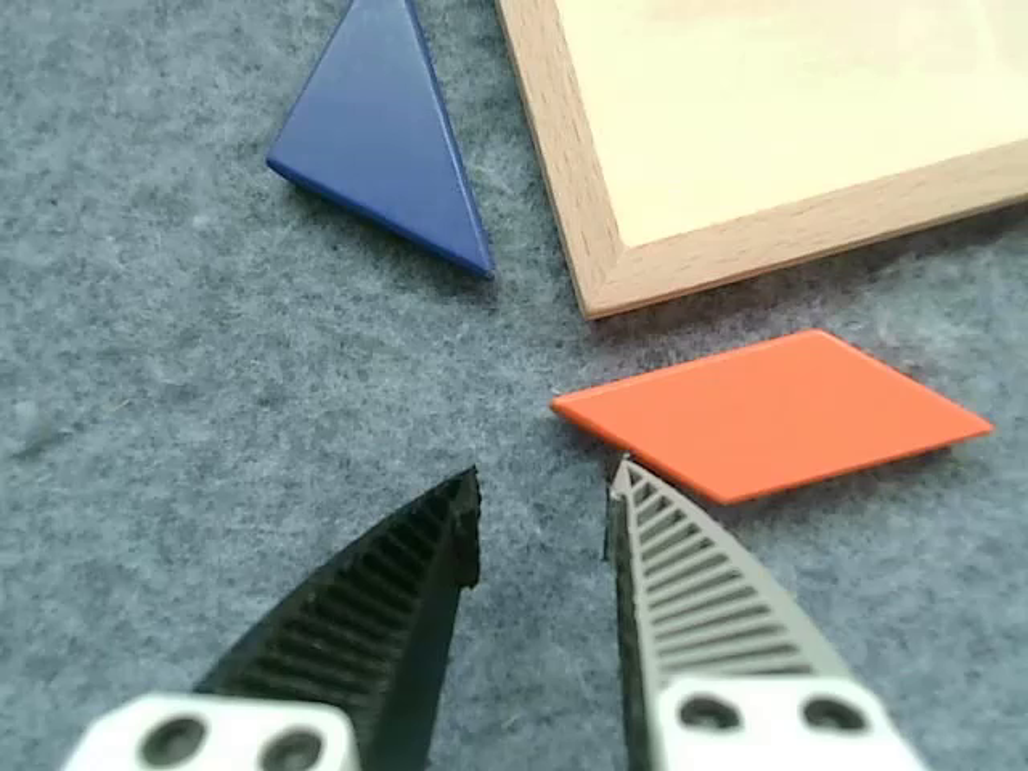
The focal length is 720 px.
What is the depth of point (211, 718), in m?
0.07
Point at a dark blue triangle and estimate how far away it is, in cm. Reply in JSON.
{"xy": [365, 140], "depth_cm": 13.0}
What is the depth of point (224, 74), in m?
0.14
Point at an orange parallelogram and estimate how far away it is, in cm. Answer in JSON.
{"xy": [783, 413], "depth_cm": 12.3}
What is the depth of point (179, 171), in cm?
14.0
